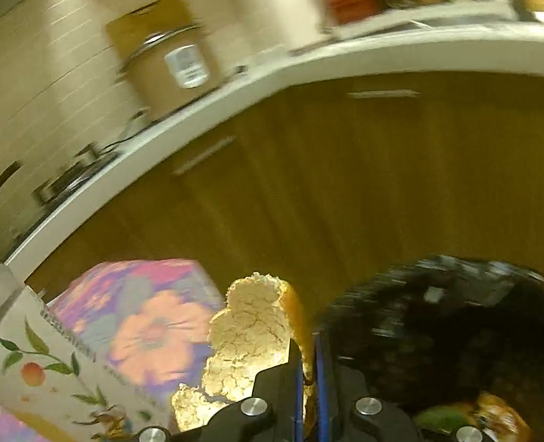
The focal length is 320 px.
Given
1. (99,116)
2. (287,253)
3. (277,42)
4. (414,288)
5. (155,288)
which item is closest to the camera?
(414,288)

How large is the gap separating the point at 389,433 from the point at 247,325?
0.246ft

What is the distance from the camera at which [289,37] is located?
823mm

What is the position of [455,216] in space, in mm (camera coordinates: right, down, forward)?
(353, -17, 555)

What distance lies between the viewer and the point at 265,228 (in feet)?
2.584

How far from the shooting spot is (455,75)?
0.383 meters

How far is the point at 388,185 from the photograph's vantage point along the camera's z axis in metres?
0.667

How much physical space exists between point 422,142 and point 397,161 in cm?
8.7

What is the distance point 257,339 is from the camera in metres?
0.123

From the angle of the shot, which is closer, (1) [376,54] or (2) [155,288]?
(2) [155,288]

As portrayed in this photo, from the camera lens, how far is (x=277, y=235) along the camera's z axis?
0.813 meters

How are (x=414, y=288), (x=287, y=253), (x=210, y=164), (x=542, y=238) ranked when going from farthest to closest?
(x=287, y=253) → (x=210, y=164) → (x=542, y=238) → (x=414, y=288)

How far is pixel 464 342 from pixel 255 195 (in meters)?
0.576

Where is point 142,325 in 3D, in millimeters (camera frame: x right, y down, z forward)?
(-128, 95, 283)

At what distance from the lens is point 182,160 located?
25.04 inches

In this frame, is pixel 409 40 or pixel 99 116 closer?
pixel 409 40

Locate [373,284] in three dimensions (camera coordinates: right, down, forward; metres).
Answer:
(0.093, 0.057, 0.282)

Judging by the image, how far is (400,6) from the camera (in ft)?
2.924

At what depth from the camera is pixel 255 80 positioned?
672 millimetres

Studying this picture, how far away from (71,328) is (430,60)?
62.6 centimetres

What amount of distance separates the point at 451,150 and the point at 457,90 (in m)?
0.115

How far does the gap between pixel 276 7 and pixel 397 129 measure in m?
0.549

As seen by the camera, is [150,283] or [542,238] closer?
[150,283]
